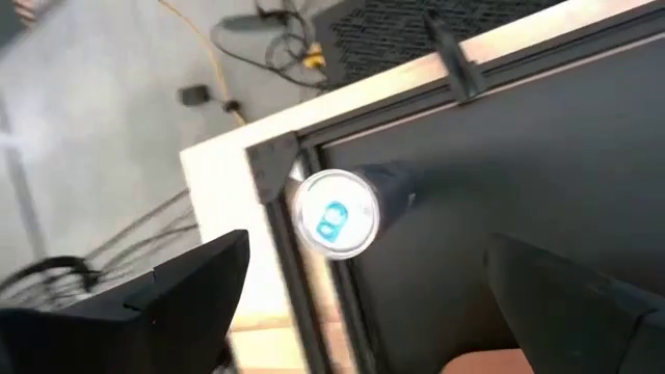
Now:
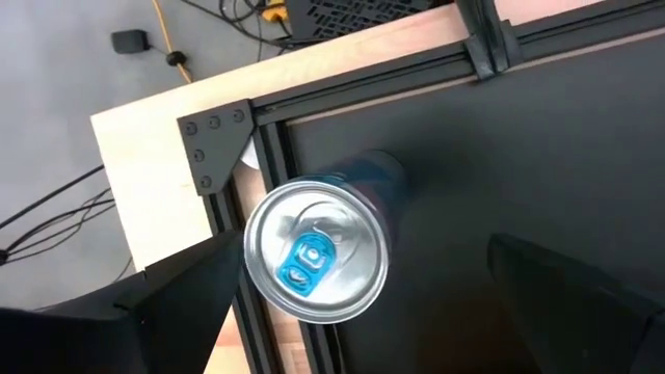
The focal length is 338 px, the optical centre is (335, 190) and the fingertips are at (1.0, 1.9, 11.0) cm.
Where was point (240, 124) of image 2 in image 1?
[289, 149]
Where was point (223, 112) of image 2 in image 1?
[277, 141]
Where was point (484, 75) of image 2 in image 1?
[463, 100]
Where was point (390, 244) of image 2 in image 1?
[383, 214]
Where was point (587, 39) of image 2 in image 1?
[530, 70]
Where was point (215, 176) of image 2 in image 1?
[271, 188]
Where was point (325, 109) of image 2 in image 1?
[350, 134]
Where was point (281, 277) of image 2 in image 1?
[317, 233]
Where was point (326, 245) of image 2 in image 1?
[342, 210]
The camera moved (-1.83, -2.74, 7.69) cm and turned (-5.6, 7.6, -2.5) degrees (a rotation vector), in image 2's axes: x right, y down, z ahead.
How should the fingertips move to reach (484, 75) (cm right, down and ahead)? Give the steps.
Match in image 1: (463, 100)
Lens distortion: small
Corrected for the turn = (463, 100) rotated by (5.6, -7.6, 2.5) degrees = (421, 73)
Shift in x = 421 − 484 = -63 px
Pixels from centre = 421 − 335 = 86 px
Depth = (focal length × move right − pixels from centre × move ahead) / shift = (338 × (-1.83) − 86 × 7.69) / (-63) = (-618.54 − 661.34) / (-63) = -1279.88 / (-63) = 20.3 cm
Right of the camera = (x − centre x) × depth / focal length = (484 − 335) × 20.3 / 338 = 8.9 cm
Down from the camera = (y − centre y) × depth / focal length = (75 − 190) × 20.3 / 338 = -6.9 cm
Offset = (right, down, depth) − fingertips = (8.9, -6.9, 20.3) − (1.0, 1.9, 11.0) = (7.9, -8.8, 9.3) cm
Would closing now pinch that exact spot? no
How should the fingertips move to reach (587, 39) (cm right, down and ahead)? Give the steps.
Match in image 1: (530, 70)
Lens distortion: small
Corrected for the turn = (530, 70) rotated by (5.6, -7.6, 2.5) degrees = (486, 48)
Shift in x = 486 − 587 = -101 px
Pixels from centre = 486 − 335 = 151 px
Depth = (focal length × move right − pixels from centre × move ahead) / shift = (338 × (-1.83) − 151 × 7.69) / (-101) = (-618.54 − 1161.19) / (-101) = -1779.73 / (-101) = 17.6 cm
Right of the camera ≈ 13.3 cm
Down from the camera ≈ -8.0 cm
Offset = (right, down, depth) − fingertips = (13.3, -8.0, 17.6) − (1.0, 1.9, 11.0) = (12.3, -9.9, 6.6) cm
Would closing now pinch that exact spot? no
